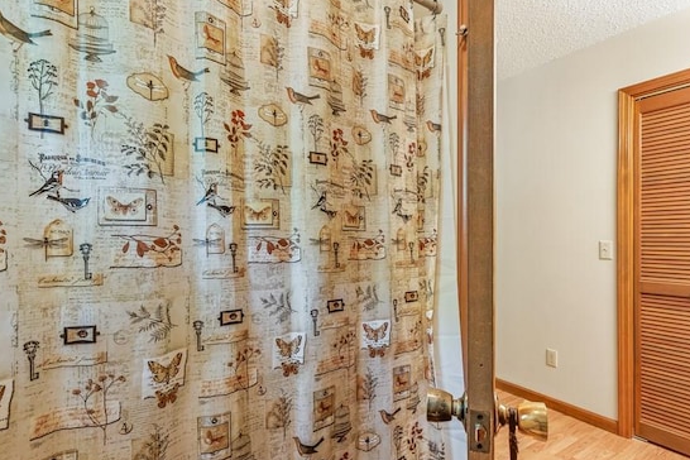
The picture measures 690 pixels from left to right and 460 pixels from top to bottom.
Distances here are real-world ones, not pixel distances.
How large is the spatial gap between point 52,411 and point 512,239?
2.35 metres

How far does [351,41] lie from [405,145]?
34cm

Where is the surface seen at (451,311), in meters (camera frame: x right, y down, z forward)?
(0.35, 0.27, 1.15)

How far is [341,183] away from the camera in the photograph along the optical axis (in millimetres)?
996

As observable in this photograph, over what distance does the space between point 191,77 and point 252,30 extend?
21 cm

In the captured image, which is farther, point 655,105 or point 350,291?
point 655,105

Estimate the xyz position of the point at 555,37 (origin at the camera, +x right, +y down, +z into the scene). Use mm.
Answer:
(1115, -1019, 1886)

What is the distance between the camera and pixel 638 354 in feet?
5.87

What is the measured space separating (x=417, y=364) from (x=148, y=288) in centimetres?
82

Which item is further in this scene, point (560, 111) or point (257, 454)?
point (560, 111)

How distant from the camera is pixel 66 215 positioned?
2.09 feet

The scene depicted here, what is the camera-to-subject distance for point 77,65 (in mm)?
653

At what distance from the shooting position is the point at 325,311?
94 centimetres

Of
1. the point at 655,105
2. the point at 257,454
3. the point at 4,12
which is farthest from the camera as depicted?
the point at 655,105

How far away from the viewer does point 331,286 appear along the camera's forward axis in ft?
3.14

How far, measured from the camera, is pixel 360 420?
3.34 ft

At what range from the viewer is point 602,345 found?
1.88 metres

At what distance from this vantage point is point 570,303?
6.61 ft

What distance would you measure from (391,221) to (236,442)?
27.8 inches

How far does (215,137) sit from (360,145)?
16.7 inches

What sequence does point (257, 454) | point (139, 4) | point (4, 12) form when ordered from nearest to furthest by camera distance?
point (4, 12) < point (139, 4) < point (257, 454)

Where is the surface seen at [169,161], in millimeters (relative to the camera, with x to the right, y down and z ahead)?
(-368, -144, 736)

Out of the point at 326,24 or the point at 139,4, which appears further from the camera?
the point at 326,24
